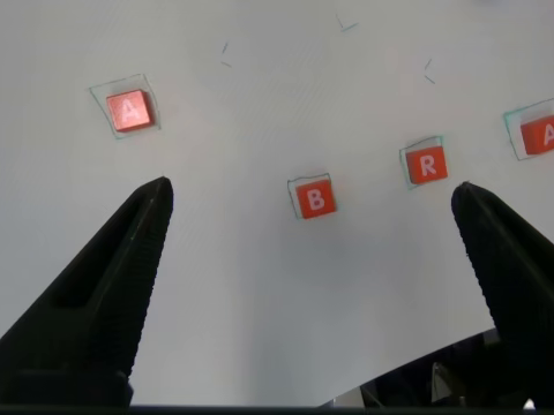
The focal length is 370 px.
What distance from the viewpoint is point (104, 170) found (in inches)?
12.99

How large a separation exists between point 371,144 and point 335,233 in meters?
0.09

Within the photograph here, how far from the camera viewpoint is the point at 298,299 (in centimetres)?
35.8

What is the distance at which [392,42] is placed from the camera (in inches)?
13.14

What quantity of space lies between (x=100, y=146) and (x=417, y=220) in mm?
298

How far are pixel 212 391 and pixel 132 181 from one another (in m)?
0.21

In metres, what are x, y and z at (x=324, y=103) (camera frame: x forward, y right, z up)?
(0.336, 0.043, 0.094)

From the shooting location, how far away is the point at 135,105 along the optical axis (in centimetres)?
31.1

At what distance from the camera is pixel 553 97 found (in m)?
0.35

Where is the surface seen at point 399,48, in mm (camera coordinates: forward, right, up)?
(335, 111, 144)

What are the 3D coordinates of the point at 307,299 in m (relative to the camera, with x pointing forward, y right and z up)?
(0.358, 0.029, -0.088)

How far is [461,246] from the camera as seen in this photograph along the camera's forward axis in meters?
0.36

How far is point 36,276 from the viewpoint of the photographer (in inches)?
13.28

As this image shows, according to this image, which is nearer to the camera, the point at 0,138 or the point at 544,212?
the point at 0,138

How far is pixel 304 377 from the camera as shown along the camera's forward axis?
0.37m

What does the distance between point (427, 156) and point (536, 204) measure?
132 mm

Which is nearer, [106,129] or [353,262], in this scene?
[106,129]

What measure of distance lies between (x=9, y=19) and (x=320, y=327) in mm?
386

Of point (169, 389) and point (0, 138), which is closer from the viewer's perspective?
point (0, 138)

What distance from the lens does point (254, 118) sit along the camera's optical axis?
1.095 feet

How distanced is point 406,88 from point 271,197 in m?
0.16
